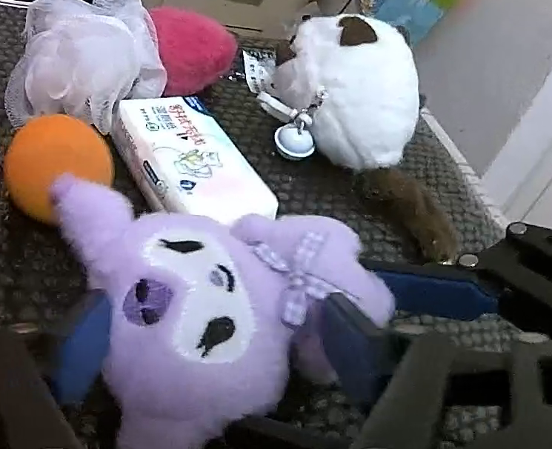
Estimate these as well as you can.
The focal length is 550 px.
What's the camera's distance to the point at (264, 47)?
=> About 35.9 centimetres.
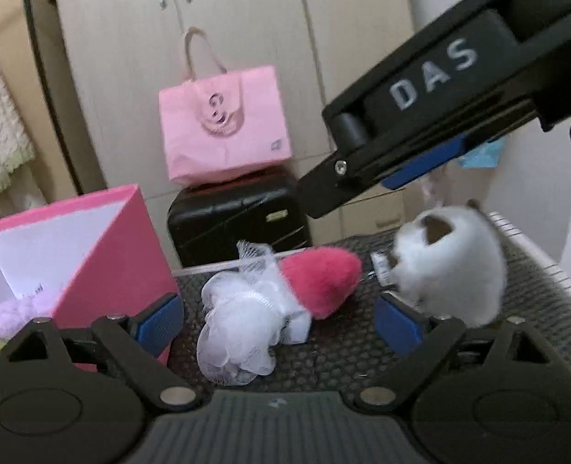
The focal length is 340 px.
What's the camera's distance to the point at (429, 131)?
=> About 6.5 centimetres.
